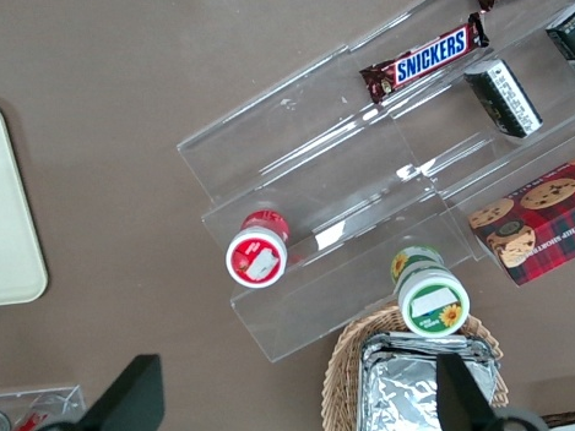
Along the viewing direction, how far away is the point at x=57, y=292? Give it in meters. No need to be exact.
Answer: About 0.65 m
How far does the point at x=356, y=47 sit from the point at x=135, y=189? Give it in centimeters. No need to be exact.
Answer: About 31 cm
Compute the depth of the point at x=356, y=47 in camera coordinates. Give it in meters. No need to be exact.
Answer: About 0.53 m
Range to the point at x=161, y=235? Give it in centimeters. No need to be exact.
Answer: About 62 cm
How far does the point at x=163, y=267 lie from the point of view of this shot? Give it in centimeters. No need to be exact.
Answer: About 63 cm
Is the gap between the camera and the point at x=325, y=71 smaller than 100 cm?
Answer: Yes
